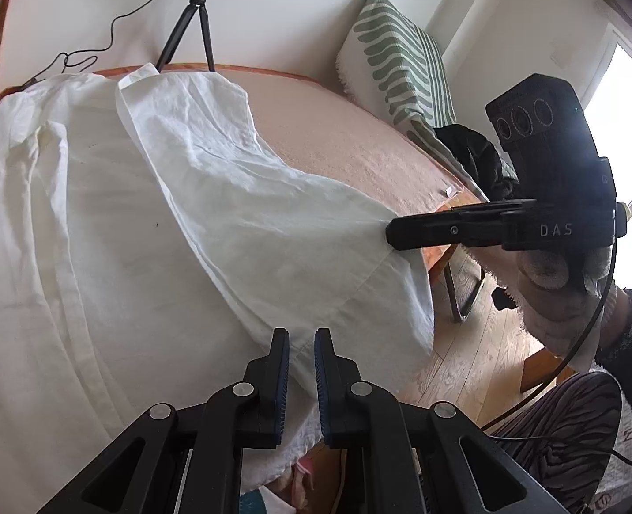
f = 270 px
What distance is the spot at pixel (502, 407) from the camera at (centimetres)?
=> 65.9
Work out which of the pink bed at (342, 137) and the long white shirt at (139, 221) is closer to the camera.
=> long white shirt
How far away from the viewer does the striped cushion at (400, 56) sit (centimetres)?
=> 60.9
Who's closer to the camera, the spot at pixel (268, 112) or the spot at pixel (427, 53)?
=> spot at pixel (268, 112)
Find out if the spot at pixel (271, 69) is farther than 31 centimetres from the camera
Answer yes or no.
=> Yes.
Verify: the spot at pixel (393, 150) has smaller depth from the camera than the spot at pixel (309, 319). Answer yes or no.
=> No.
